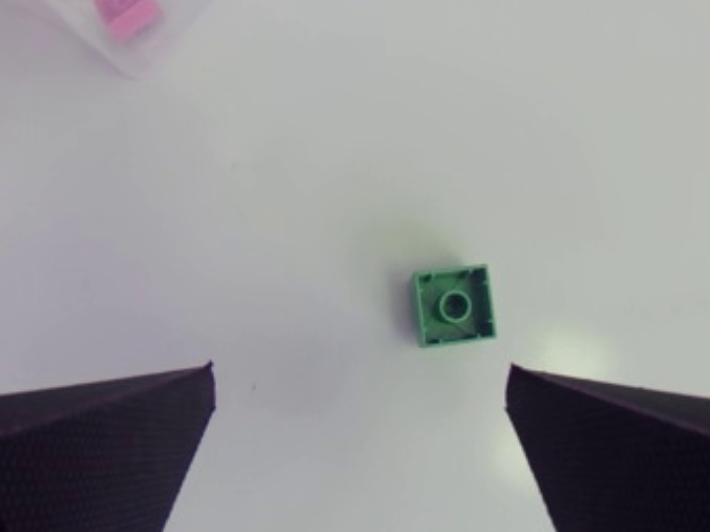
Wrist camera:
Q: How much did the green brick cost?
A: I can't tell from the photo
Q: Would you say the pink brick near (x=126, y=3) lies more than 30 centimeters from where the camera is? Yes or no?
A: no
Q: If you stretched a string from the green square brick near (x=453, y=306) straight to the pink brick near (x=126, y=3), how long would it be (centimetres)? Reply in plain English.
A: It's about 24.2 centimeters.
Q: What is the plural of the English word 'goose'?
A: Geese
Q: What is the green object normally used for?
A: It's a toy brick that is joined with others to build things.
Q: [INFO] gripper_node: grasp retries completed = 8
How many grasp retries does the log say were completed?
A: 8 retries
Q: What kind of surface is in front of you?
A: A plain white surface
